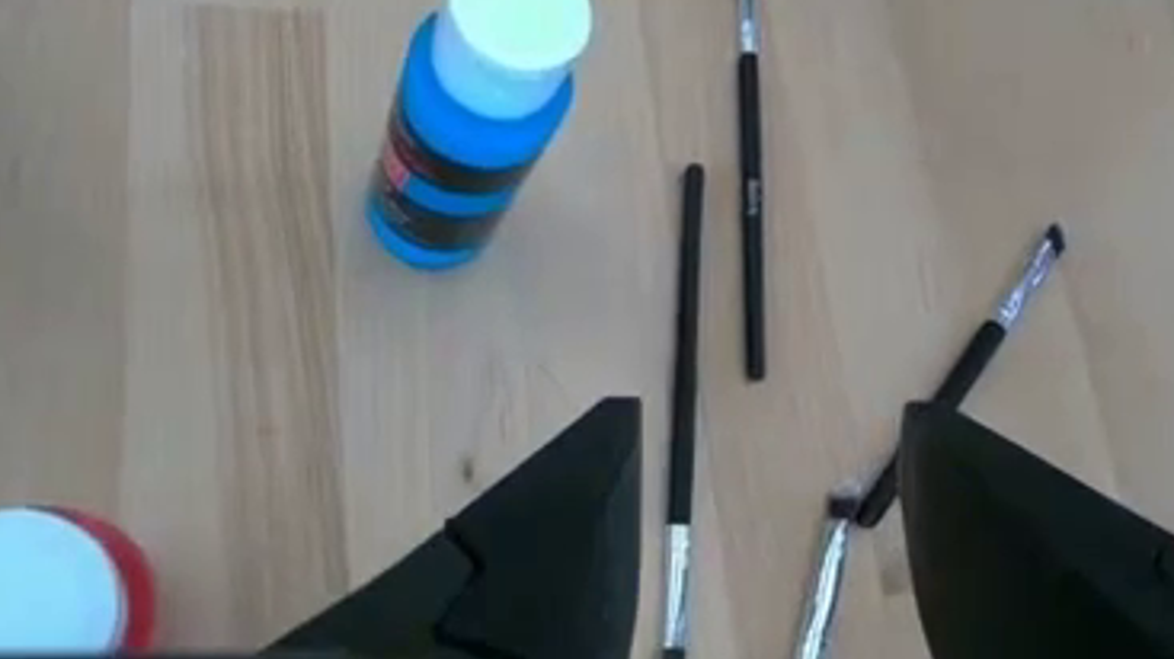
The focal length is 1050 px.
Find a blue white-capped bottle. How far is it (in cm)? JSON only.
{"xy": [487, 84], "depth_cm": 19.3}
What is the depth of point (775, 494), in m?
0.285
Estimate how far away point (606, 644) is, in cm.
8.3
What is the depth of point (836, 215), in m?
0.325
